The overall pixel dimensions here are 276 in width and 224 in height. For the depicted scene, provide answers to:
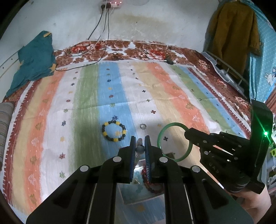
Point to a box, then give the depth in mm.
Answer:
(138, 194), 207 mm

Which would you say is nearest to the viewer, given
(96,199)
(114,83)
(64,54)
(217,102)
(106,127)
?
(96,199)

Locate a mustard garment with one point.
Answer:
(231, 29)

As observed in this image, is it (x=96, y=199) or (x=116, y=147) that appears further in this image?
(x=116, y=147)

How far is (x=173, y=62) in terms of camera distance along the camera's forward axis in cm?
79.9

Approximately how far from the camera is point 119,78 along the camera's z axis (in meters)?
0.511

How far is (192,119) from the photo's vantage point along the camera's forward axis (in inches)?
16.04

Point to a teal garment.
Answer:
(32, 63)

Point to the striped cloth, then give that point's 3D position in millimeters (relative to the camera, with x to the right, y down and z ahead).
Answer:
(172,96), at (153, -81, 476)

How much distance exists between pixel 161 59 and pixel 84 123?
0.742m

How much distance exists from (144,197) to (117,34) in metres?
1.083

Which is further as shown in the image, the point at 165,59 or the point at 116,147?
the point at 165,59

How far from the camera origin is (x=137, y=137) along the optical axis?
0.319 m

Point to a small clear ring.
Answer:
(143, 126)

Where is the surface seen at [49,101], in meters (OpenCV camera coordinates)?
(-0.396, -0.051, 0.335)

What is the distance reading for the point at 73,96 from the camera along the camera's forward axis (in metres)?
0.384

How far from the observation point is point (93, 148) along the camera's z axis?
26.8 cm

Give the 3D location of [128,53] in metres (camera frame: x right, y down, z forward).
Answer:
(-0.090, -0.465, 0.724)

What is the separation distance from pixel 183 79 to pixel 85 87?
57.8 cm

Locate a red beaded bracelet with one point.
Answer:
(152, 186)

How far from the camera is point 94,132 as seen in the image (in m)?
0.304

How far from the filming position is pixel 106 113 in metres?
0.359

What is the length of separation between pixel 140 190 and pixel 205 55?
1.418m
